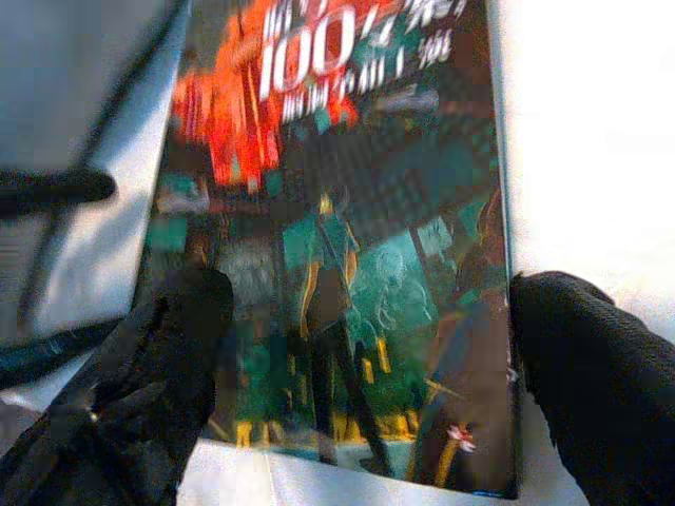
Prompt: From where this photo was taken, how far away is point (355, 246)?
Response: About 4.4 inches

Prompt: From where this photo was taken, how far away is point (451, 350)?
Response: About 3.8 inches

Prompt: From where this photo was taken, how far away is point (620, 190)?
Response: About 3.9 inches

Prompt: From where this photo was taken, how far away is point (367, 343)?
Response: About 4.2 inches

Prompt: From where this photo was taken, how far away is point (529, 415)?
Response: About 3.8 inches

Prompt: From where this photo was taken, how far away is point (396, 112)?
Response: About 4.4 inches

